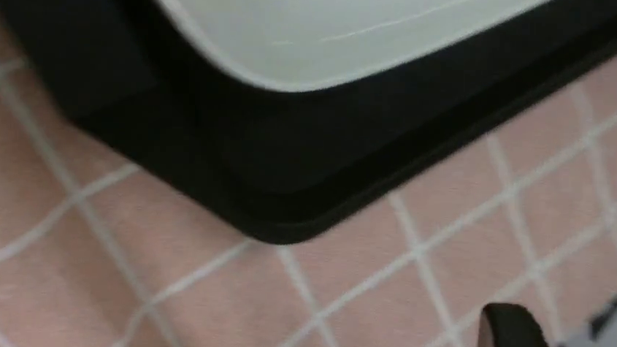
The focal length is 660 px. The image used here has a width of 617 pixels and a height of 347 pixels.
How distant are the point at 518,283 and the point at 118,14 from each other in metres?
0.17

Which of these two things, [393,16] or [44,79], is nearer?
[44,79]

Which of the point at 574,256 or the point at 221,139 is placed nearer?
the point at 221,139

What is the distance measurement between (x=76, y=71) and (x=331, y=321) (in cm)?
11.5

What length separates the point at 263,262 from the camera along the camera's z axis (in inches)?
8.15

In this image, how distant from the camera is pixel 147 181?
0.613 feet

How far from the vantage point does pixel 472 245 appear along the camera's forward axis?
0.24m

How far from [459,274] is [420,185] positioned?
0.130 feet

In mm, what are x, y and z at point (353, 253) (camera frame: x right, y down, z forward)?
(15, 27, 219)

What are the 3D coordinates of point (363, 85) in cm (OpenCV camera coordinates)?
(1.8, -2.8, 20.9)

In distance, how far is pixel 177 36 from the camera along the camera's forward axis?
0.18 meters

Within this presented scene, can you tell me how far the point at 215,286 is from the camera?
20.3 centimetres

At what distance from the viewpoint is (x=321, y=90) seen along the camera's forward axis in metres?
0.20

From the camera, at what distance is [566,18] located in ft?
0.76

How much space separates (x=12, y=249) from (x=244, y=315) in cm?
7.0

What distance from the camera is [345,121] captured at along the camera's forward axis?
0.21 m

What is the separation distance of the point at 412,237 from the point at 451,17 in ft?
0.24

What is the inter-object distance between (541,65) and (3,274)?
0.18 metres

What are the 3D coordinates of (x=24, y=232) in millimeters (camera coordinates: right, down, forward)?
(-75, 16, 178)

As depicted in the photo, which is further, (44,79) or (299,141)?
(299,141)

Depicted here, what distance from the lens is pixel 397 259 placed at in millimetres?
226
